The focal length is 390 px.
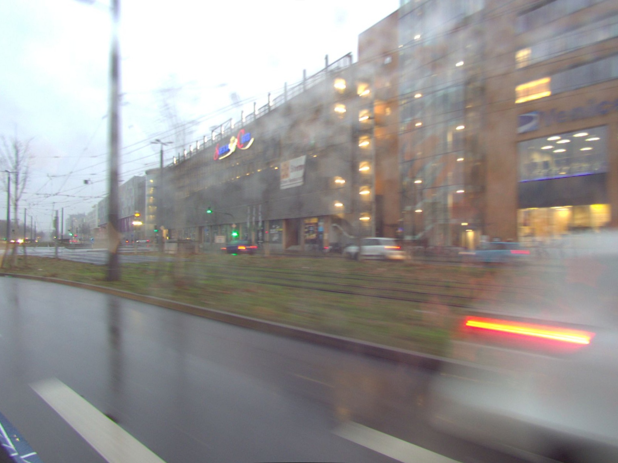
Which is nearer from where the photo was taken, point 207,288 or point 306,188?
point 207,288

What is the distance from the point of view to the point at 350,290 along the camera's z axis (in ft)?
38.5

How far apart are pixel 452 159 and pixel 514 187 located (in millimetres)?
5962

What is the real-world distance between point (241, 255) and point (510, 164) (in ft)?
85.6

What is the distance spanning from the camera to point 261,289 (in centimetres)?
1096

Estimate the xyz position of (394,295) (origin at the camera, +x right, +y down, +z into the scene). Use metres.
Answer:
(2.36, 1.73, 10.73)

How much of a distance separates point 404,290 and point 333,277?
4.48 metres

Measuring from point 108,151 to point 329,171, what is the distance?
3839 cm

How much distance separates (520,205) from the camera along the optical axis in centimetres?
3560

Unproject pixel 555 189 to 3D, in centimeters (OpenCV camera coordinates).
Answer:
(2111, -349, 3335)

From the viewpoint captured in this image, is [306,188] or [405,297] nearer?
[405,297]

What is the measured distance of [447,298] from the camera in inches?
403

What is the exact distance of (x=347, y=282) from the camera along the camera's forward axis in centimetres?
1427

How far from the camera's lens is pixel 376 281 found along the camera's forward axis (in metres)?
14.4

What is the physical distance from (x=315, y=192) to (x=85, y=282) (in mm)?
41586

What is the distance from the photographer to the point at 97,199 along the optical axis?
38942mm

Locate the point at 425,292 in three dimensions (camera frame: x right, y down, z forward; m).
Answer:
(3.42, 1.74, 11.34)

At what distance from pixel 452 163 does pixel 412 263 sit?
20.3 meters

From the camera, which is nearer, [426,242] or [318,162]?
[426,242]

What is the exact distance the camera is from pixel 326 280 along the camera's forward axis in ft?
49.3

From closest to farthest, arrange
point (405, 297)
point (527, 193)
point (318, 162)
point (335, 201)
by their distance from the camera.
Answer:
point (405, 297)
point (527, 193)
point (335, 201)
point (318, 162)

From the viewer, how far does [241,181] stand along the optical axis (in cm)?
7132

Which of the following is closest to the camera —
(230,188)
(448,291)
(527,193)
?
(448,291)
